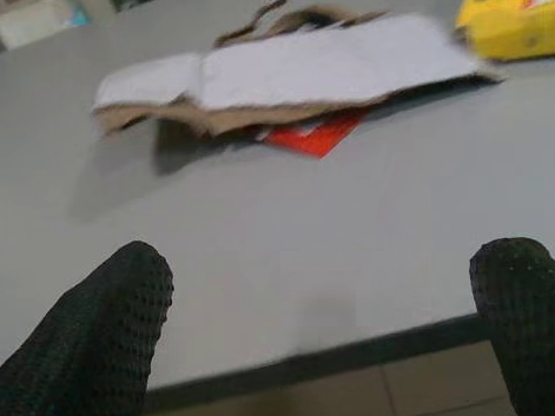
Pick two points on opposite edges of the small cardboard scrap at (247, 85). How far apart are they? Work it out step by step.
Physical size ≈ 22.0 cm
Edges: (95, 116), (457, 44)
Apparent size = sqrt((457 - 95)^2 + (116 - 44)^2) = 369 px
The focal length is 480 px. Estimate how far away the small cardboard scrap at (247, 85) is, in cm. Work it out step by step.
Depth = focal length * physical size / apparent size = 480 * 22.0 / 369 = 28.6 cm
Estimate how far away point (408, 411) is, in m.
0.87
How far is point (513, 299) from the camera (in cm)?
8.4
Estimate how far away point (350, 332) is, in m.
0.17
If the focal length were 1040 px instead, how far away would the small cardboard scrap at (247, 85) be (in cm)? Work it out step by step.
Depth = focal length * physical size / apparent size = 1040 * 22.0 / 369 = 62.0 cm
